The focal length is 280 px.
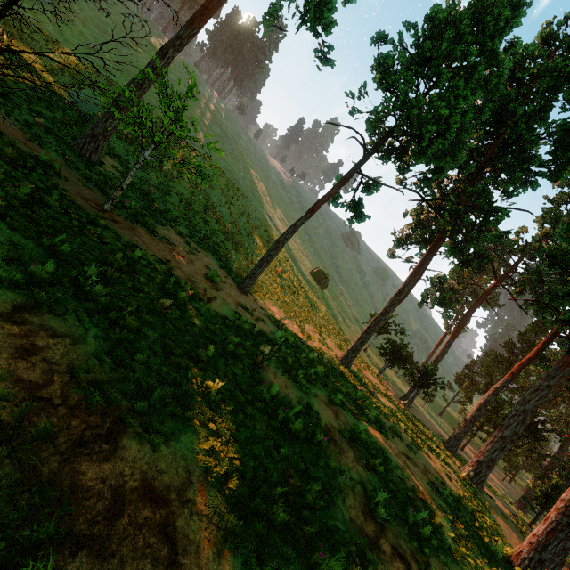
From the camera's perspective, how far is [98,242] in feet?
23.9

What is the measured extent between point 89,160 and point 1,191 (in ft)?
29.4

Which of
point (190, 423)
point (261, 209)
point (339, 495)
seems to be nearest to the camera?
point (190, 423)

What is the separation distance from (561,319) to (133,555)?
2812cm

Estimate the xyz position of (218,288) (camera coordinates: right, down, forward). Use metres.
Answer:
(-2.89, 0.14, 12.41)

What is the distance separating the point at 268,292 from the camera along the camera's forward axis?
23.2 m

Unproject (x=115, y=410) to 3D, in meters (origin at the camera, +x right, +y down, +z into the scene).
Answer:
(-2.24, 1.65, 3.76)

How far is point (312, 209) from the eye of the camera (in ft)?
56.9

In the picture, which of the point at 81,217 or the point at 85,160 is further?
the point at 85,160

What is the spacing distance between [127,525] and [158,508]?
382 millimetres

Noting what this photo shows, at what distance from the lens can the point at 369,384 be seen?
23.4m

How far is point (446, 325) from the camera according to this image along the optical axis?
5416cm

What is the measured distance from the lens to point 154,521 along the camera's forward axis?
3156 millimetres

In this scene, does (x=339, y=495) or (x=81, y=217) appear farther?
(x=81, y=217)

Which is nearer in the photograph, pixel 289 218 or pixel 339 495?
pixel 339 495

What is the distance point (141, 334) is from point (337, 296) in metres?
61.1

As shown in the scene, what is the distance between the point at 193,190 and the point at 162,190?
589 centimetres

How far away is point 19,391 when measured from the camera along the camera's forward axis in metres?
3.09

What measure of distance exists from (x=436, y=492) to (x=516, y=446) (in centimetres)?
4399

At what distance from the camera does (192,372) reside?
221 inches

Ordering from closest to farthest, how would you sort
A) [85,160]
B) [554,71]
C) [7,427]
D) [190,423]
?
[7,427], [190,423], [85,160], [554,71]

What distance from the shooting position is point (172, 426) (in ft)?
13.9

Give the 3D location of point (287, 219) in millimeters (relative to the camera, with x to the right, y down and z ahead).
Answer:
(566, -16652, 72500)
